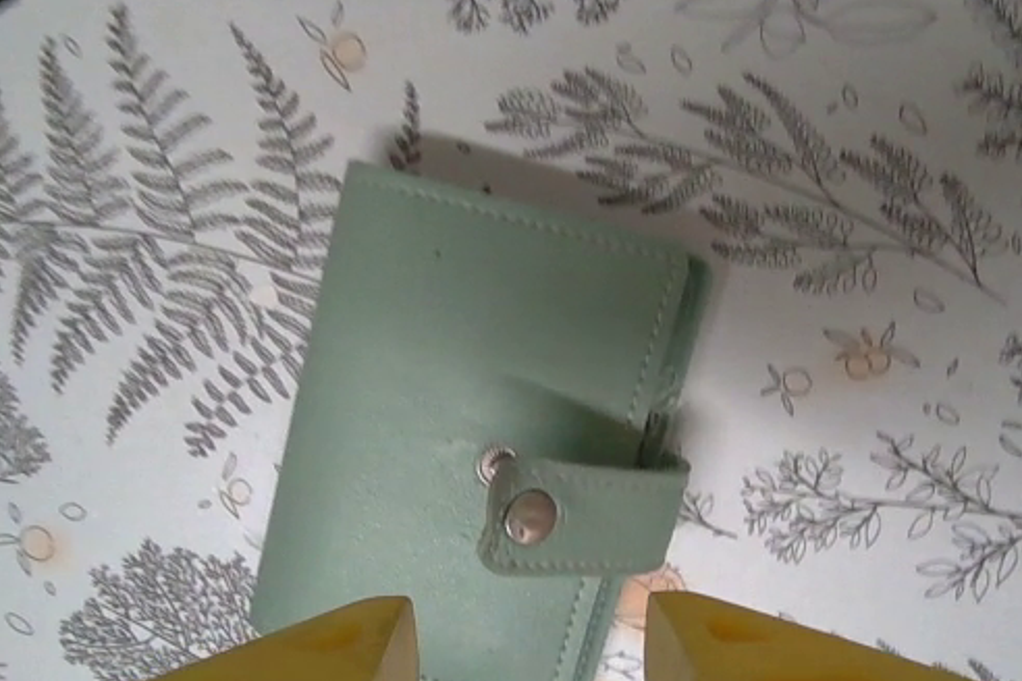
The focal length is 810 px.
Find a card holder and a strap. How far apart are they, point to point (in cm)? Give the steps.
Card holder: pixel (466, 341), depth ≈ 16.3 cm
Strap: pixel (609, 518), depth ≈ 14.9 cm
Gap in the image plane ≈ 4.2 cm
Depth gap = 16.3 - 14.9 = 1.4 cm
Straight-line distance = √(gap in the image plane² + depth gap²) = √(4.2² + 1.4²) = 4.4 cm
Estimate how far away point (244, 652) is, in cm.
7.6
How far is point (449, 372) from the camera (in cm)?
16.5
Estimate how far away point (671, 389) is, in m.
0.167
